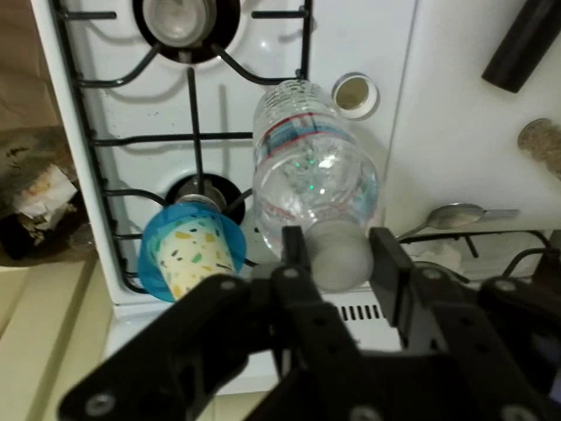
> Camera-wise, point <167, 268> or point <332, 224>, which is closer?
point <332, 224>
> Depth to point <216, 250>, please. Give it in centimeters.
41.9
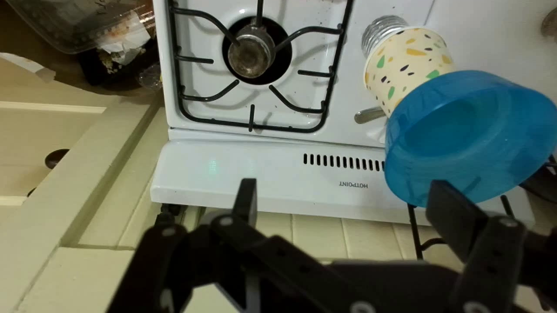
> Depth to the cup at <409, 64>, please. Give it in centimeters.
29.4
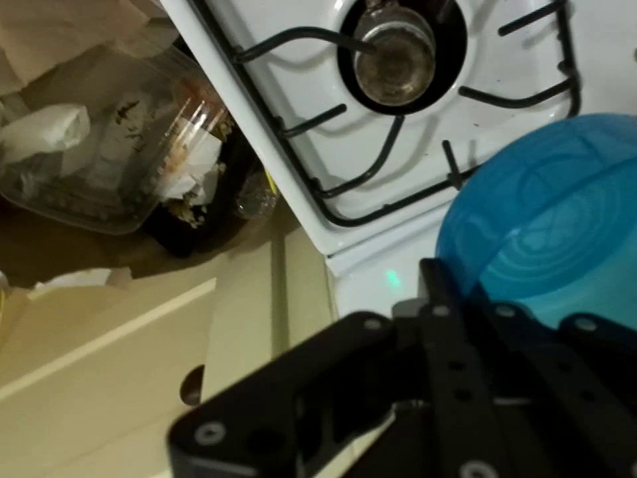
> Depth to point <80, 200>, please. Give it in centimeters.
57.1
